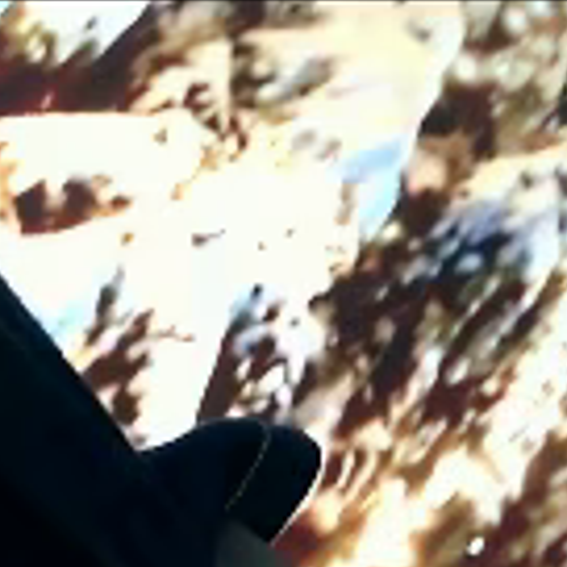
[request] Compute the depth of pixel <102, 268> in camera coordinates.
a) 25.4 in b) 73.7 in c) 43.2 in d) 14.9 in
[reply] a)
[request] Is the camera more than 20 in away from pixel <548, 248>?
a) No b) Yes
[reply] b)
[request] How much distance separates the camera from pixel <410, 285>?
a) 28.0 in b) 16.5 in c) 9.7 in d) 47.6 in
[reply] a)
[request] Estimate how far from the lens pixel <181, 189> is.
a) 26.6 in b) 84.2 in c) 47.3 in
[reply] a)
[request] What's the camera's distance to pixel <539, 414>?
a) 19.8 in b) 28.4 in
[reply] b)
